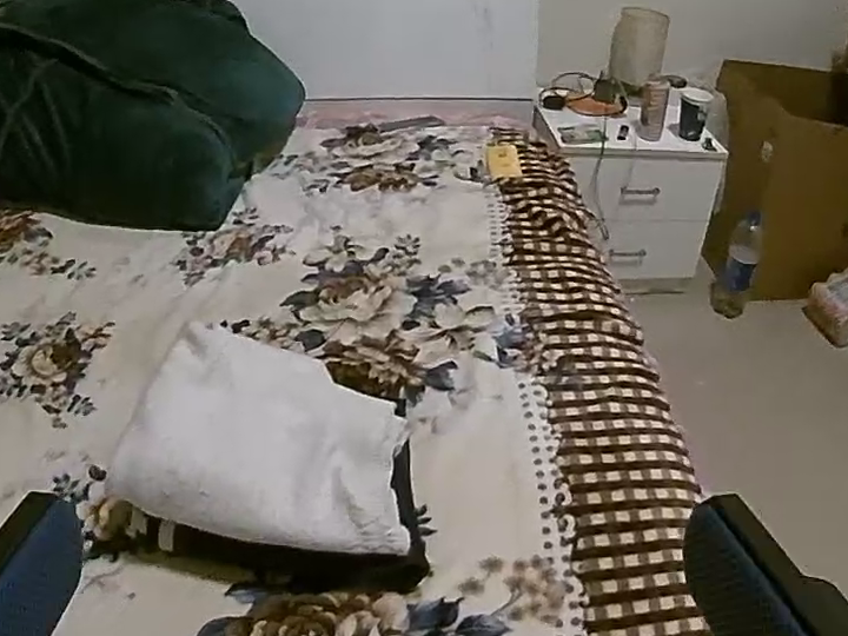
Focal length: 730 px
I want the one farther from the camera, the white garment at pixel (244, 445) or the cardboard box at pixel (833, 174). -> The cardboard box
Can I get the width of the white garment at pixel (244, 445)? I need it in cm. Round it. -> Approx. 27 cm
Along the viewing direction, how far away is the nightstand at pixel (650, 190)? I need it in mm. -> Approx. 1708 mm
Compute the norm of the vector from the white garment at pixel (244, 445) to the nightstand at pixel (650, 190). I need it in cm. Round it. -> Approx. 135 cm
